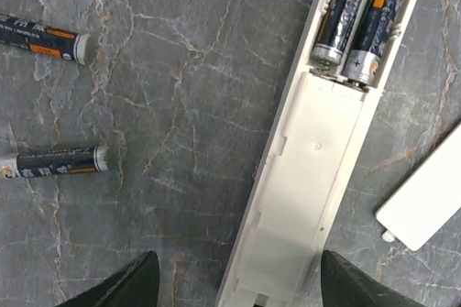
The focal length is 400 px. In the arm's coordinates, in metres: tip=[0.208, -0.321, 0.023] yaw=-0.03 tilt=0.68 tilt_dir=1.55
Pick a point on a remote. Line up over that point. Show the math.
Remote: at (299, 191)
Where the gripper would land: (238, 260)
Gap right in the picture ≈ 0.021 m
Gap up in the picture ≈ 0.028 m
Picture right, in the arm's axes = (cos(yaw), sin(yaw)) = (cos(-0.03), sin(-0.03)) = (1.000, -0.030)
Picture up, in the arm's axes = (-sin(yaw), cos(yaw)) = (0.030, 1.000)
Move = gap right × picture right + gap up × picture up = 0.021 × (1.000, -0.030) + 0.028 × (0.030, 1.000) = (0.022, 0.027) m
Target = tip + move = (0.208, -0.321) + (0.022, 0.027) = (0.230, -0.294) m
Length of the move = √(0.022² + 0.027²) = 0.035 m
Already lined up (within 0.02 m)? 0.035 ≥ 0.02, so no
